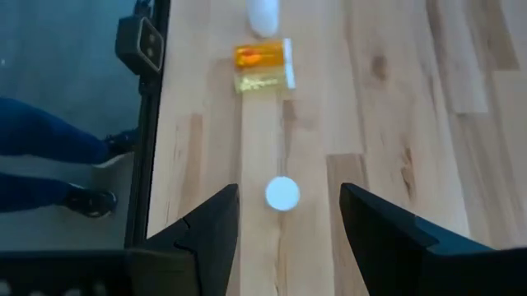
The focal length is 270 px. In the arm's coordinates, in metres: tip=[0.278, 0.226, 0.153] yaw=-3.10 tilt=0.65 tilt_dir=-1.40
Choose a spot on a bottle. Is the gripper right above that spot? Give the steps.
Bottle: pixel (282, 193)
Spot straight below the gripper: (294, 213)
Offset right in the picture ≈ -0.008 m
Offset up in the picture ≈ 0.012 m
Picture right, in the arm's axes = (cos(yaw), sin(yaw)) = (cos(-3.10), sin(-3.10)) = (-0.999, -0.042)
Picture up, in the arm's axes = (-sin(yaw), cos(yaw)) = (0.042, -0.999)
Move = offset right × picture right + offset up × picture up = -0.008 × (-0.999, -0.042) + 0.012 × (0.042, -0.999) = (0.008, -0.012) m
Goal = tip + move = (0.278, 0.226) + (0.008, -0.012) = (0.286, 0.214) m
Distance to move = √(0.008² + (-0.012)²) = 0.014 m
Lined up (within 0.02 m)? 0.014 < 0.02, so yes
